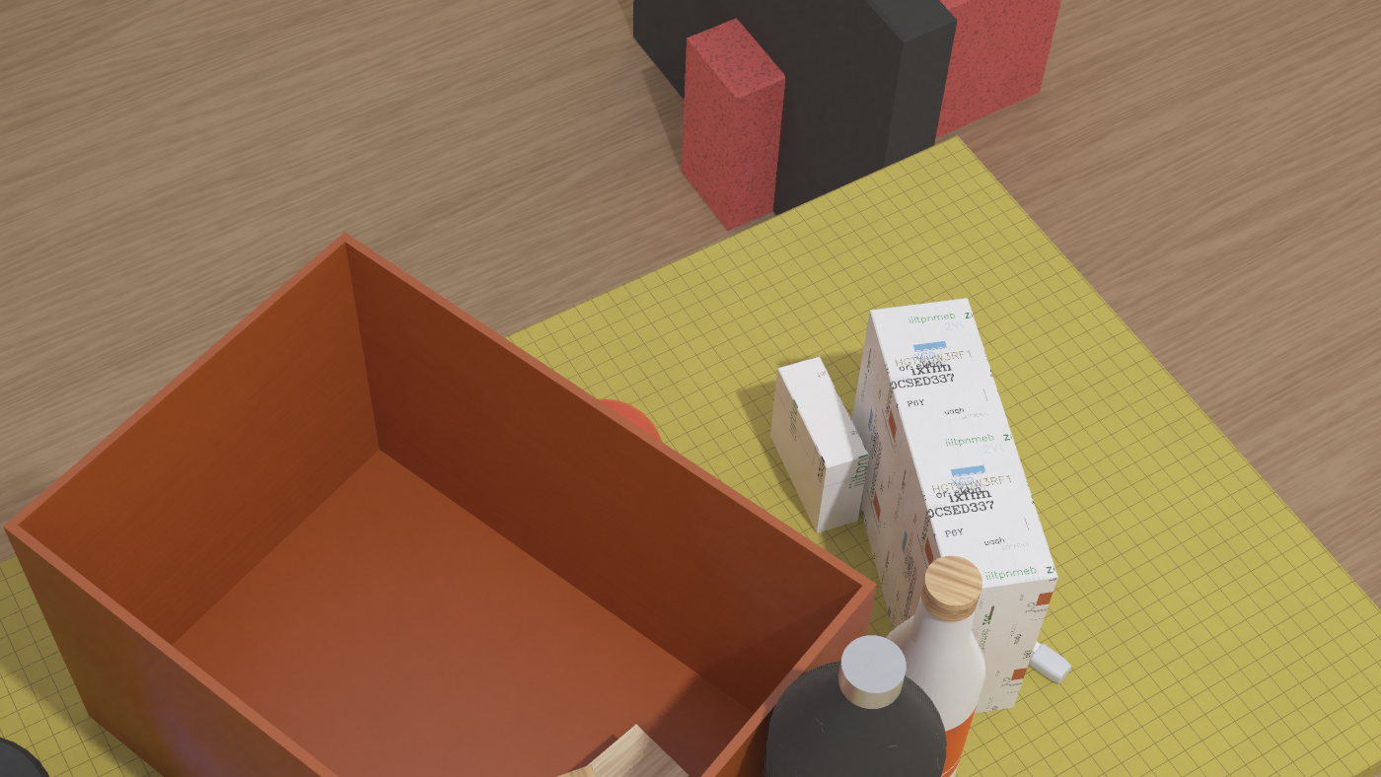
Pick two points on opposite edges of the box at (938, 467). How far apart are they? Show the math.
True size ~ 25.6 cm
Edge pixels: (896, 307), (1003, 708)
Apparent size = sqrt((1003 - 896)**2 + (708 - 307)**2) = 415 px
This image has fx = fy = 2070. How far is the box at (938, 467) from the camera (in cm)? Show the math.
Depth = focal length * true size / apparent size = 2070 * 25.6 / 415 = 127.7 cm
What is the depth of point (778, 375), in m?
1.344
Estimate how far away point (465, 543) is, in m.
1.346
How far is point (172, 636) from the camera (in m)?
1.291
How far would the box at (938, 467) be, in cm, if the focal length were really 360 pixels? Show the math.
Depth = focal length * true size / apparent size = 360 * 25.6 / 415 = 22.2 cm
